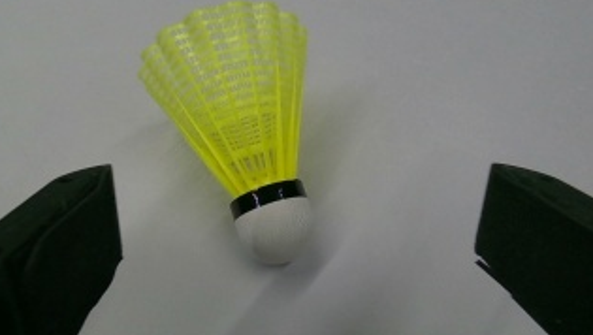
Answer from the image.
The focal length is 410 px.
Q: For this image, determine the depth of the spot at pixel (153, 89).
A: Around 14.4 cm
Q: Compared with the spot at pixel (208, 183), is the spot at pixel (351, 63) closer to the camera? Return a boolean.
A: False
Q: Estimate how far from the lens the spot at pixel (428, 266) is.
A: Around 14.7 cm
